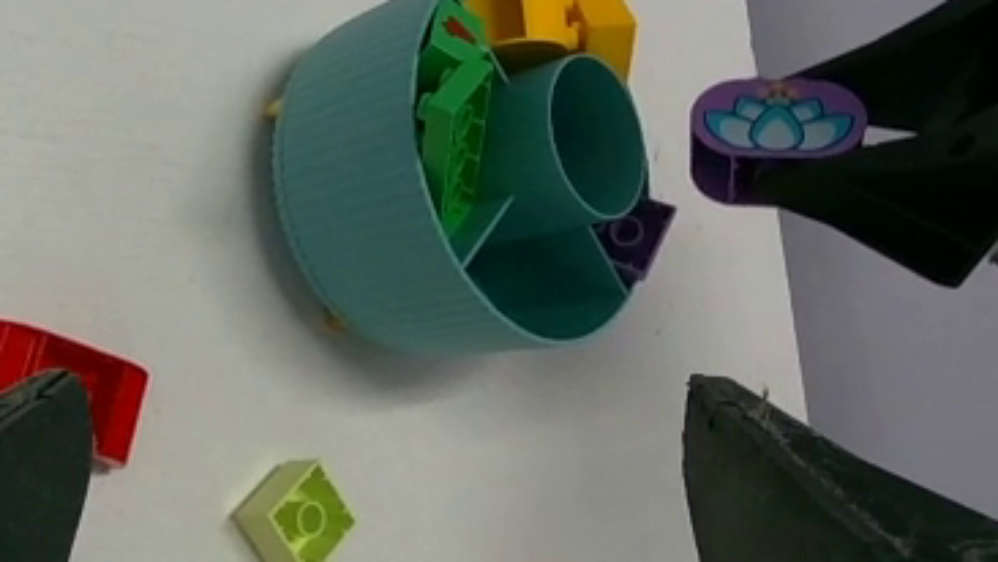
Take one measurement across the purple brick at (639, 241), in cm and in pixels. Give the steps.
Real size ≈ 3.0 cm
Edge pixels: (612, 258), (671, 223)
Size in the image = √((671 - 612)² + (258 - 223)²) = 69 px
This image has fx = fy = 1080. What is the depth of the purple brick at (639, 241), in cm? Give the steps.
Distance = focal length × real size / size in the image = 1080 × 3.0 / 69 = 47.0 cm
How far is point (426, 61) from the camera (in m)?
0.37
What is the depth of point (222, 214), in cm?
41.1
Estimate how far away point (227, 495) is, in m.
0.39
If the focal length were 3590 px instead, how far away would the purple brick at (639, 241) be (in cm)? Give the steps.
Distance = focal length × real size / size in the image = 3590 × 3.0 / 69 = 156.1 cm
